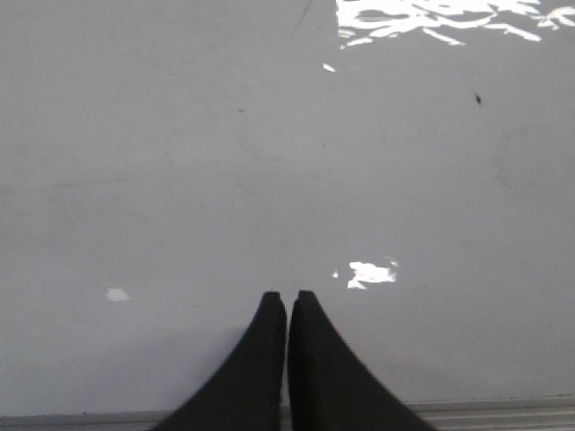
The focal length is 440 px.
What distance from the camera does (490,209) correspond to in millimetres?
143

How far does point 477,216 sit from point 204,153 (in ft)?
0.30

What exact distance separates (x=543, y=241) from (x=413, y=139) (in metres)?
0.05

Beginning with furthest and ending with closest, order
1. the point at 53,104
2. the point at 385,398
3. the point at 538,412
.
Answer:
the point at 53,104 → the point at 538,412 → the point at 385,398

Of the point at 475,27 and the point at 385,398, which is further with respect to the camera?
the point at 475,27

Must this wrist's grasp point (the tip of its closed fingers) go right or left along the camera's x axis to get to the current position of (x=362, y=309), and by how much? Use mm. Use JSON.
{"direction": "right", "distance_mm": 24}

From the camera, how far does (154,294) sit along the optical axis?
0.476 ft

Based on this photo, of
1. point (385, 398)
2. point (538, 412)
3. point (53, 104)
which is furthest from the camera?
point (53, 104)

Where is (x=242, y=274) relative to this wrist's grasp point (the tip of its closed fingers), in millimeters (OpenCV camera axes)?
(-15, -8, 29)

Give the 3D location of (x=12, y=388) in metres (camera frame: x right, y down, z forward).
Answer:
(-0.091, 0.063, 0.147)

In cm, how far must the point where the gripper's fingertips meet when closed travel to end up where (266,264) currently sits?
3.2

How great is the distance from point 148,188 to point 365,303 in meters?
0.08

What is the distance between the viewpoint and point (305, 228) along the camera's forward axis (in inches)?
5.74

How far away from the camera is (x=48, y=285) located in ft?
0.49

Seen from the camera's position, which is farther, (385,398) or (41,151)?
(41,151)

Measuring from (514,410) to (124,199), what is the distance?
0.14 m

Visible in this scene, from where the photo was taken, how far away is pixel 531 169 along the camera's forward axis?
0.470ft

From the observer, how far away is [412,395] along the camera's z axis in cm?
13.4

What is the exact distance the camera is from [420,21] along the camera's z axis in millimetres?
150

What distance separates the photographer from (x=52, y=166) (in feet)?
0.50

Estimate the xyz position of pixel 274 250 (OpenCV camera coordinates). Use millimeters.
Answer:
(-4, 18, 146)

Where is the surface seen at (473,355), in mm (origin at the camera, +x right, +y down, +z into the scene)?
(57, 49, 138)

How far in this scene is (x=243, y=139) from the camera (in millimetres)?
150

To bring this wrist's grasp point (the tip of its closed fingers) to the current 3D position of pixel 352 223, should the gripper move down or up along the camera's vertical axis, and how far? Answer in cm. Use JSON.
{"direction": "up", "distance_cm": 2.5}

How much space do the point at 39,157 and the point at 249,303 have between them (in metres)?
0.09

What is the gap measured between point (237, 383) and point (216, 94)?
10.4cm
